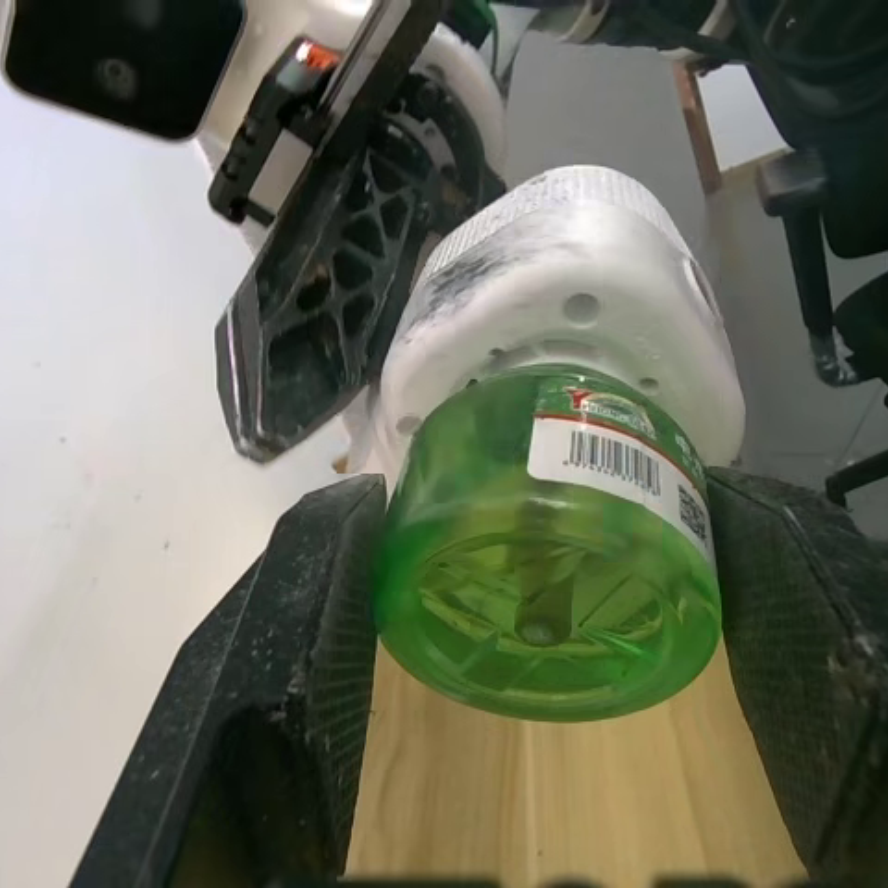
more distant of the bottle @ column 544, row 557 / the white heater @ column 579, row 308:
The white heater
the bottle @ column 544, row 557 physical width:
0.039m
